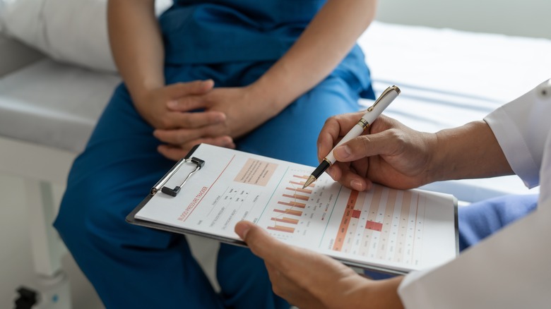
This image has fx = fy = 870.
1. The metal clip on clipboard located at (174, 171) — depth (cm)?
82.5
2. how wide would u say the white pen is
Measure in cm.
1.0
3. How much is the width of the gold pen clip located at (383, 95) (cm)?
0.4
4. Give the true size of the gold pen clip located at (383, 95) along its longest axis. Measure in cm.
3.7
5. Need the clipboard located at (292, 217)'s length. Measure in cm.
28.0
